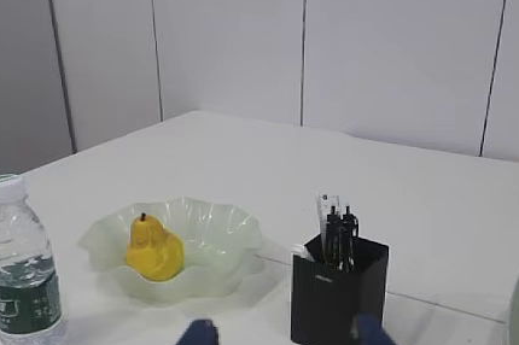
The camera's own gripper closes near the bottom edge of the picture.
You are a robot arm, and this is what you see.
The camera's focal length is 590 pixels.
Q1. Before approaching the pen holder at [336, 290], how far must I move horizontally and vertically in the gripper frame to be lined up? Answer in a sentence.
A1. Go 62 mm right and 227 mm down.

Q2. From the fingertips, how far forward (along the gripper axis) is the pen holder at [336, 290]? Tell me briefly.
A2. 377 mm along the approach axis.

